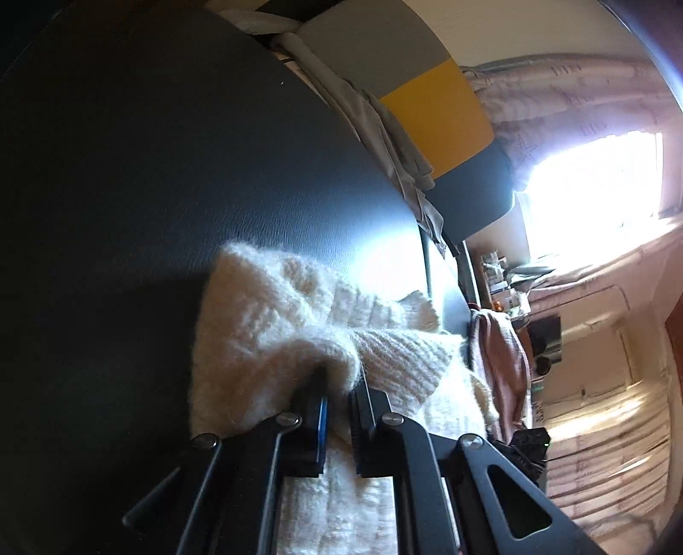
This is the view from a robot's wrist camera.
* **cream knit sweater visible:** true
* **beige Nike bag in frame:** false
